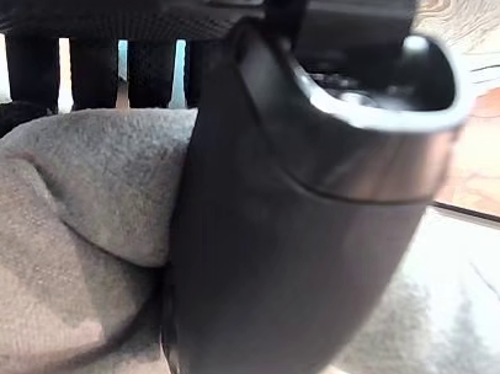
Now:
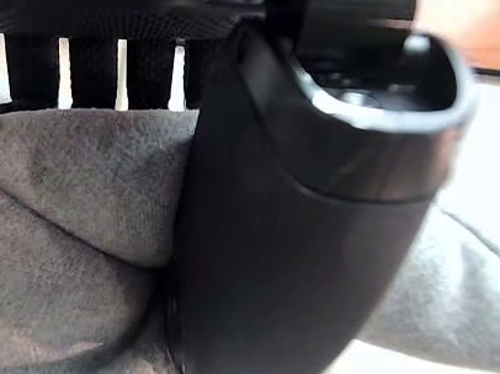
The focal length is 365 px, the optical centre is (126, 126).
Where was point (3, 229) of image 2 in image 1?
moved
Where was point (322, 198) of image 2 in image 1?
on the gripper
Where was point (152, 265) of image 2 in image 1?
on the gripper
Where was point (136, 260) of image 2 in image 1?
on the gripper
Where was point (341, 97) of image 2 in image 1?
on the gripper
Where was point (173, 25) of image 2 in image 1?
on the gripper
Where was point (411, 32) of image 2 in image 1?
on the gripper
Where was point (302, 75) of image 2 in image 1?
on the gripper
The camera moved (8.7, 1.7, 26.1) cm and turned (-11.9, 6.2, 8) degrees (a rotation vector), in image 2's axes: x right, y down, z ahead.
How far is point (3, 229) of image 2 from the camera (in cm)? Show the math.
Same point in image 1: it moved, so can't triangulate
Estimated depth ≈ 6.2 cm
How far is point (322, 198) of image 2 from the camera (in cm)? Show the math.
Same point in image 1: it moves with the camera, so can't triangulate
Estimated depth ≈ 4.3 cm
